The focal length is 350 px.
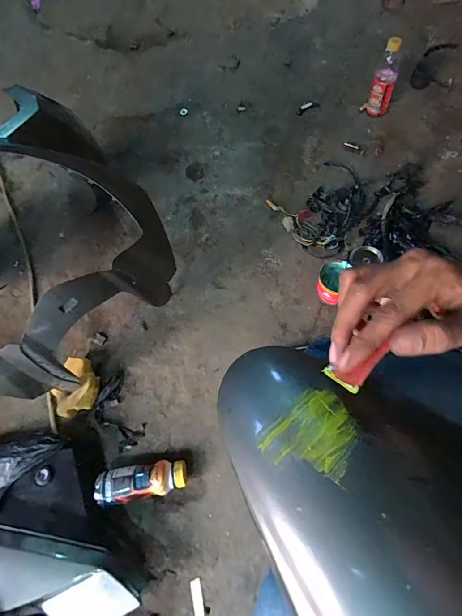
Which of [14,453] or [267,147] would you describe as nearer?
[14,453]

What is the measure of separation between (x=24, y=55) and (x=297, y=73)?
88.6cm

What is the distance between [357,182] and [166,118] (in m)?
0.58

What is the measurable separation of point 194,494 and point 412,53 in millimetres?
1149

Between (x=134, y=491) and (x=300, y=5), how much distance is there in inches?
53.84

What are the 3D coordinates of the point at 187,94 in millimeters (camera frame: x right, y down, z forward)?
(-124, -622, 962)

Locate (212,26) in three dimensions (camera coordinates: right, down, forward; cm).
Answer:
(-5.8, -93.0, 106.6)

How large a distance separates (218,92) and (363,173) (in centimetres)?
48.9

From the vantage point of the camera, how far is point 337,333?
0.868ft

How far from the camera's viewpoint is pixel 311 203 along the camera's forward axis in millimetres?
815

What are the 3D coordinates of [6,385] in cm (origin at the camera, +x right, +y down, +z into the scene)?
(-34.5, 11.5, 58.2)

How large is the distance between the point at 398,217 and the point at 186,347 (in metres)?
0.54

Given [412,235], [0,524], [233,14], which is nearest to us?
[0,524]

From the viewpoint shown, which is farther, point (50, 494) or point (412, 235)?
point (412, 235)

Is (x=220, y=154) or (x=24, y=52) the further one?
(x=24, y=52)

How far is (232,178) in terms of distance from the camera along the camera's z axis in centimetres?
87.8

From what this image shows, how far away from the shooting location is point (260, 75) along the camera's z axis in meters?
0.98

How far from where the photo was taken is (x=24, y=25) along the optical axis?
1.14m

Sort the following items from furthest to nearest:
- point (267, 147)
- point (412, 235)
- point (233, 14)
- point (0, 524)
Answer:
point (233, 14) → point (267, 147) → point (412, 235) → point (0, 524)

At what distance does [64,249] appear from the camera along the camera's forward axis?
87.7cm

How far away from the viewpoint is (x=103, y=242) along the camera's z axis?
0.88m

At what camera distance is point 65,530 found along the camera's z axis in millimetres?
595

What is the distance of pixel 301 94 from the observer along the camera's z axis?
93.0 centimetres
